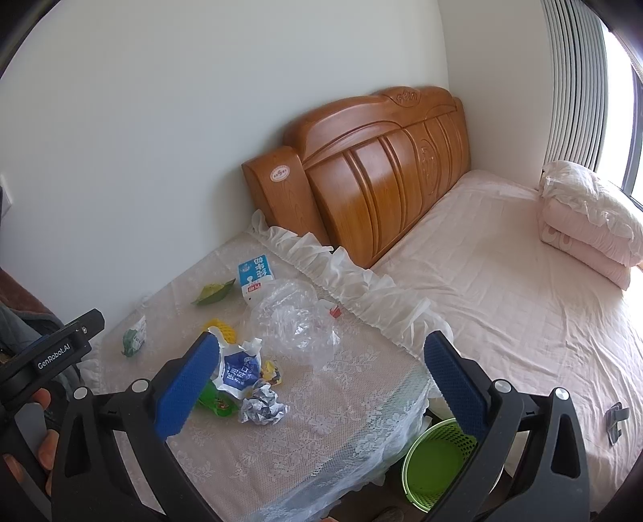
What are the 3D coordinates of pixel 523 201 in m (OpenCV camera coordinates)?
(1.174, -0.363, 1.042)

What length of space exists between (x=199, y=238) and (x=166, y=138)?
0.945 ft

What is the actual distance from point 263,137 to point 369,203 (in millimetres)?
392

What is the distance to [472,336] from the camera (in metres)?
0.630

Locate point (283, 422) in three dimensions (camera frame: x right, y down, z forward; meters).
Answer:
(-0.053, 0.226, 0.299)

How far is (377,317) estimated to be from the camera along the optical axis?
396mm

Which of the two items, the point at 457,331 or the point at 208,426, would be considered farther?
the point at 457,331

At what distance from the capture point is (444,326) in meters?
0.362

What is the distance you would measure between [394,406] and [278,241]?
451 mm

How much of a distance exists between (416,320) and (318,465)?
26.5 cm

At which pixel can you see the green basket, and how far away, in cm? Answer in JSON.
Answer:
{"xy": [435, 461], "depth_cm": 51.0}

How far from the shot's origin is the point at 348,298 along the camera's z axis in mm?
441

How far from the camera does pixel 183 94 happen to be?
42.4 cm

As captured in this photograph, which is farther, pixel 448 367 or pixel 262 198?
pixel 262 198

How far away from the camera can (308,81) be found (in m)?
0.621

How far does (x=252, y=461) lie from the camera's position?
0.839 ft

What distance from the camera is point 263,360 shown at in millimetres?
361

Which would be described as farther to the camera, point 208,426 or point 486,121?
point 486,121
